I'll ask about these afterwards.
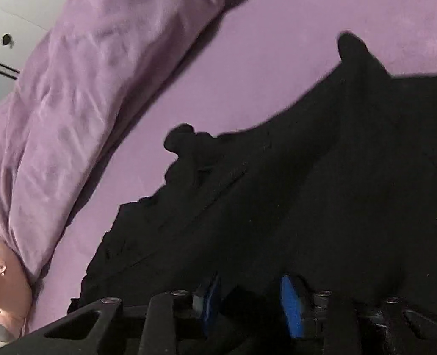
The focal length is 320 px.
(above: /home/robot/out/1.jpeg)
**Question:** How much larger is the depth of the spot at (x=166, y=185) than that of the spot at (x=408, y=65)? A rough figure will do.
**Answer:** approximately 10 cm

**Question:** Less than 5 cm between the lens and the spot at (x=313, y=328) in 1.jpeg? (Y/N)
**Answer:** N

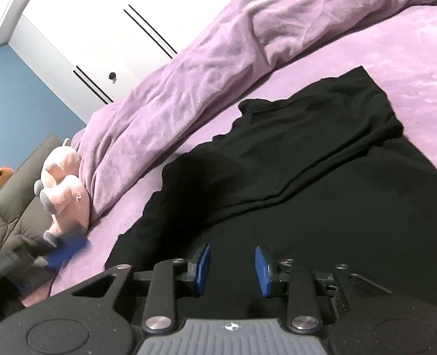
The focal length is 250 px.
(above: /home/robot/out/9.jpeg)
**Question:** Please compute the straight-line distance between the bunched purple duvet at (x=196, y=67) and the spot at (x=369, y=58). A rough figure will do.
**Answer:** approximately 43 cm

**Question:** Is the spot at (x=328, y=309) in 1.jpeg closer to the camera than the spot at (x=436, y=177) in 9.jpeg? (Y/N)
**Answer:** Y

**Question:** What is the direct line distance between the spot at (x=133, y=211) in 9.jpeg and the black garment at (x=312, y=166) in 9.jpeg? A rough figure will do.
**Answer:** approximately 47 cm

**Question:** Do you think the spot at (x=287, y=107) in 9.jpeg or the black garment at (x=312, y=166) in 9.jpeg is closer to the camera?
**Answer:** the black garment at (x=312, y=166) in 9.jpeg

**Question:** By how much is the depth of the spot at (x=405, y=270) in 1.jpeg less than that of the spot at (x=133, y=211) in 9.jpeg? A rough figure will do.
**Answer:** 47 cm

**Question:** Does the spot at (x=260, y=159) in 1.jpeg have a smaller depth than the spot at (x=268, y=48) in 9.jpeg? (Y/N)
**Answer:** Y

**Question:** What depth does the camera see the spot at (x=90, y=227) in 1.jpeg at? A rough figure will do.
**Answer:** approximately 47 cm

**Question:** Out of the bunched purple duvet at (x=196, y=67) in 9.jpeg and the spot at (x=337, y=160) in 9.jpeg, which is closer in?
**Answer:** the spot at (x=337, y=160) in 9.jpeg

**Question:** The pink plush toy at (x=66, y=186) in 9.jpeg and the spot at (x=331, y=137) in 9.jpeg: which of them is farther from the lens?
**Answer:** the pink plush toy at (x=66, y=186) in 9.jpeg

